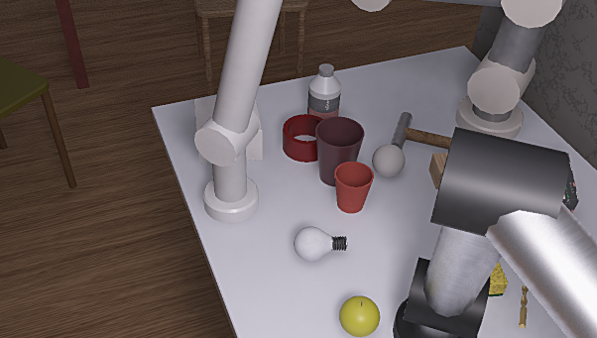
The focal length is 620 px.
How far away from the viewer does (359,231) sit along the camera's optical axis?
1119mm

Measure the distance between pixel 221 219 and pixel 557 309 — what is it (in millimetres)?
688

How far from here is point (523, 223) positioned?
21.31 inches

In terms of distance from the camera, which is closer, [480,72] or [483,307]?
[483,307]

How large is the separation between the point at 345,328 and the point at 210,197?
350 millimetres

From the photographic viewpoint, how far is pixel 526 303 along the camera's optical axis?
1.002 meters

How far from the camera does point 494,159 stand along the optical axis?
554 millimetres

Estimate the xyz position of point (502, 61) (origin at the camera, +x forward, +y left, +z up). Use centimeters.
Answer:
(121.9, -39.7, 20.8)

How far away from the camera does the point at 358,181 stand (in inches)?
45.71

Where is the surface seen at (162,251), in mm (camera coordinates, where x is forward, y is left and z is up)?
(2092, 460, -278)

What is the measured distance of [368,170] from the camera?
113.3cm

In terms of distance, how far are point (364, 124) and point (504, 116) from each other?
29.2cm

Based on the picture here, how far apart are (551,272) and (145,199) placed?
75.00 inches

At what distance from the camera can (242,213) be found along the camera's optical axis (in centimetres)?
110.8

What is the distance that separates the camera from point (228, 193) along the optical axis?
1096 mm
